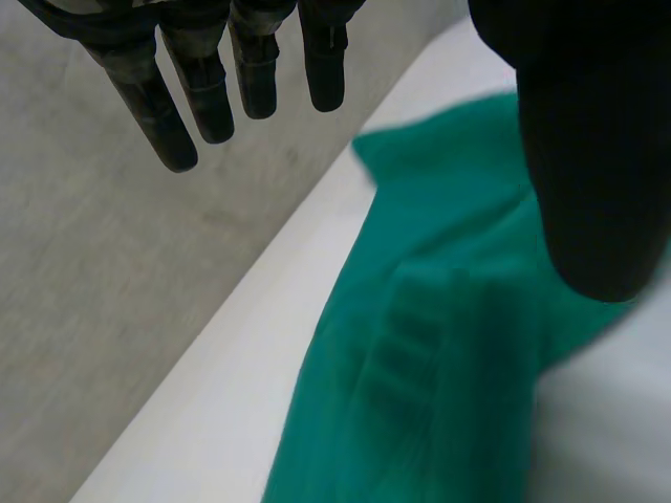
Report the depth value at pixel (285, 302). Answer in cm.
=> It's 53.9 centimeters away.
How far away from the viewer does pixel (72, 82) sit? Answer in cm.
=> The camera is 60.4 centimeters from pixel (72, 82).
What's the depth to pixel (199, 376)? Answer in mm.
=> Its depth is about 582 millimeters.
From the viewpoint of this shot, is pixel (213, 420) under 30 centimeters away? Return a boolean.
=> False
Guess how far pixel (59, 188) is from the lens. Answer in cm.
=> I'd estimate 59.9 centimeters.
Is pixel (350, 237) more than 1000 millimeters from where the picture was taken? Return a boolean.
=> False
